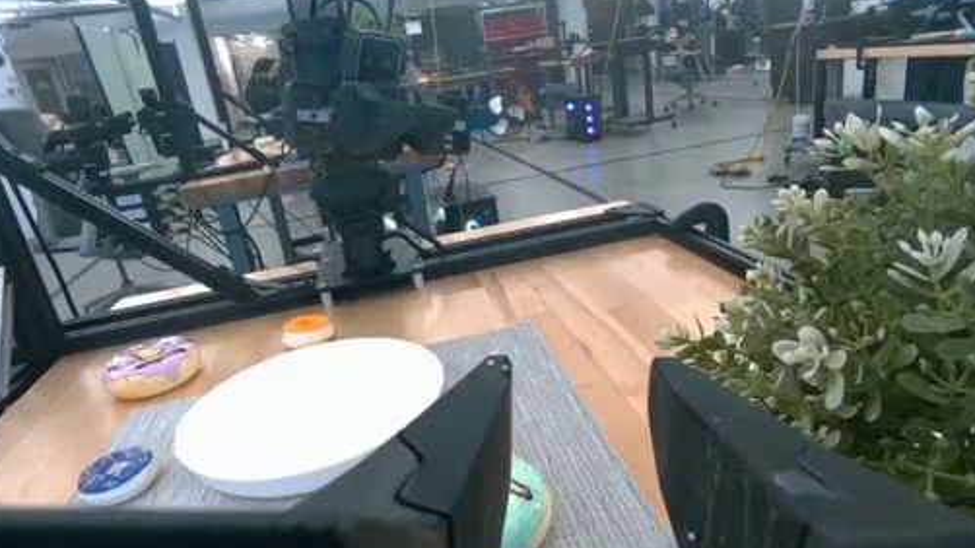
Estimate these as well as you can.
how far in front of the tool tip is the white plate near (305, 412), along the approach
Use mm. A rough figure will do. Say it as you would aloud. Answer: Three hundred thirty-seven millimetres
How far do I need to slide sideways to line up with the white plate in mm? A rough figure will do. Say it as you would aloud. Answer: Left one hundred seventy-four millimetres
